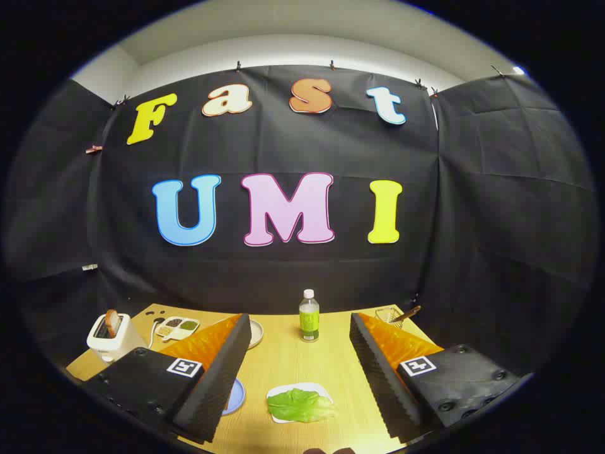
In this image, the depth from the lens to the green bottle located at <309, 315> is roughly 549 millimeters.
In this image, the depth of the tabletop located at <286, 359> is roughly 481 millimeters.
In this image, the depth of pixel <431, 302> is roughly 811 millimeters.
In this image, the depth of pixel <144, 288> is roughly 789 millimeters.
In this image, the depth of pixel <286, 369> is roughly 434 millimeters.
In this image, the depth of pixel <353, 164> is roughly 821 millimeters.
